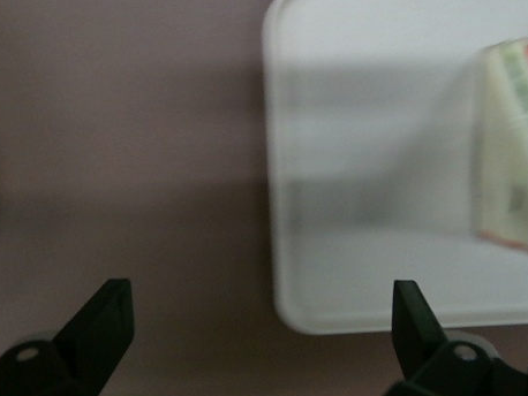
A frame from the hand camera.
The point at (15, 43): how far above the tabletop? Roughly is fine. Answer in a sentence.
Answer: It's 0 cm up.
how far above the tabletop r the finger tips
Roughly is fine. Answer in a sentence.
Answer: The tips are 16 cm up.
